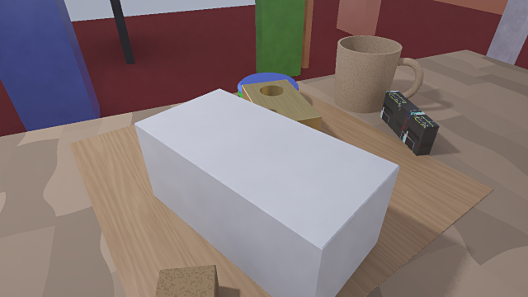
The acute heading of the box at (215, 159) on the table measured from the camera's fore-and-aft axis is 47°.
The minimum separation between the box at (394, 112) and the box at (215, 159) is 14.2 cm.
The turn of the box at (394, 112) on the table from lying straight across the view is 81°.
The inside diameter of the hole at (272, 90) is 2.9 cm.
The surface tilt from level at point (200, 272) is 0°.
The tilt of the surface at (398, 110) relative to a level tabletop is 89°.
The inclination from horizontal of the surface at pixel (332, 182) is 0°.
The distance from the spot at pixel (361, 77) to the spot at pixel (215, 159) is 26.9 cm.
